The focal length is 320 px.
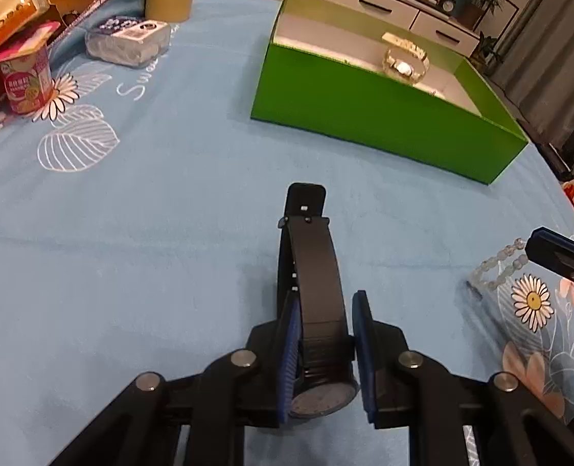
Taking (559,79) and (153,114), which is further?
(559,79)

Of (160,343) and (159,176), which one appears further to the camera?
(159,176)

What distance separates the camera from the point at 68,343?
12.8 cm

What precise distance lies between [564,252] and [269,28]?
17.10 inches

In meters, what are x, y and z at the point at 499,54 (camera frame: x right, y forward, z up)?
(1.833, 1.963, 1.579)

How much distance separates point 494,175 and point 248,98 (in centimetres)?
27.0

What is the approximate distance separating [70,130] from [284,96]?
0.179 meters

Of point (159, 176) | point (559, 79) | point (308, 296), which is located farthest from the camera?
point (559, 79)

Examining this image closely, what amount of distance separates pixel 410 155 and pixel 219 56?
0.751ft

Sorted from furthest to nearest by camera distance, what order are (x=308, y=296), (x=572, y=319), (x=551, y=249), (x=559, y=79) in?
(x=559, y=79) → (x=572, y=319) → (x=551, y=249) → (x=308, y=296)

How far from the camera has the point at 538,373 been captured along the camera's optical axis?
18.0 cm

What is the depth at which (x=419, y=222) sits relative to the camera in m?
0.237

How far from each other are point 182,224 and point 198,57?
0.212m

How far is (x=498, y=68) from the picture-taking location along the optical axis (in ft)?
6.787

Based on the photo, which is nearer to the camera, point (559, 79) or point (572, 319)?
point (572, 319)

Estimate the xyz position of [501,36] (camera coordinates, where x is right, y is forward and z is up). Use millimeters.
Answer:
(1804, 1840, 1716)

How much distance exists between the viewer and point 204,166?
0.213 meters

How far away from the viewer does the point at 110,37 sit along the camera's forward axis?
0.234 m

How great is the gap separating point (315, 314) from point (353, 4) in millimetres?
2002

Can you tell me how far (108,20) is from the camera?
250 mm

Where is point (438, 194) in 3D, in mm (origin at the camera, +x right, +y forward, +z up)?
(138, 264, 35)

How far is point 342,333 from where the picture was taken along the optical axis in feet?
0.362

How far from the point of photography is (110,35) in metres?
0.233
